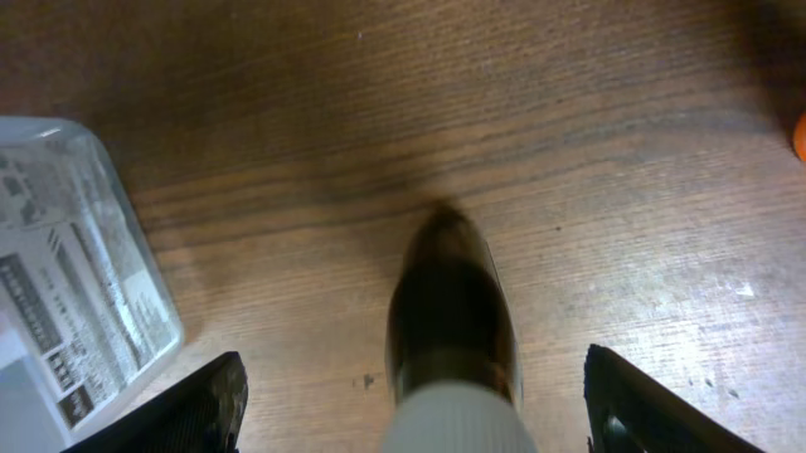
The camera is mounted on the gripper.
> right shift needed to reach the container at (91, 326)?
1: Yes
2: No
2
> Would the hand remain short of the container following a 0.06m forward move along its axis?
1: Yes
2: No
2
